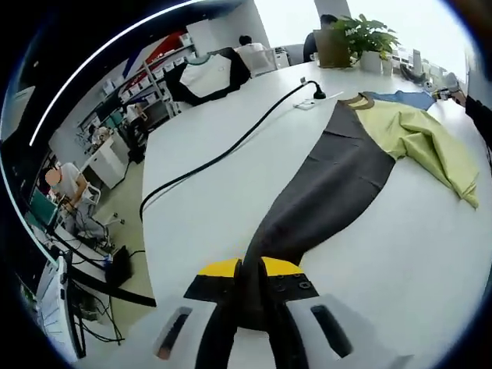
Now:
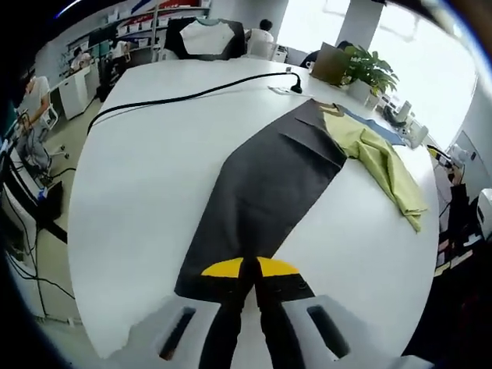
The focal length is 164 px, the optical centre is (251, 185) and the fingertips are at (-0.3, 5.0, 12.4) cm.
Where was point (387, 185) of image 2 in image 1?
[441, 172]
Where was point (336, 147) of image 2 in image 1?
[384, 155]
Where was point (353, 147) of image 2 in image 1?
[399, 146]
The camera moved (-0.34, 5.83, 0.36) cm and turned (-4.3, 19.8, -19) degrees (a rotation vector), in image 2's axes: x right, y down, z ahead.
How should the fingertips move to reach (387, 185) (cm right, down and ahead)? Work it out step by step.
Match in image 1: (441, 172)
Lens distortion: too large to triangulate
Depth by eye ≈ 21.8 cm
Right of the camera ≈ 24.3 cm
Down from the camera ≈ 0.0 cm
Offset = (right, down, depth) - fingertips = (24.3, 0.0, 21.8) - (-0.3, 5.0, 12.4) = (24.6, -5.0, 9.4) cm
Between the fingers? no
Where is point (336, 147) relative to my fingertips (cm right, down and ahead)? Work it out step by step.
Match in image 1: (384, 155)
Lens distortion: too large to triangulate
Depth by eye ≈ 24.9 cm
Right of the camera ≈ 14.5 cm
Down from the camera ≈ -6.4 cm
Offset = (right, down, depth) - fingertips = (14.5, -6.4, 24.9) - (-0.3, 5.0, 12.4) = (14.8, -11.4, 12.5) cm
Between the fingers? no
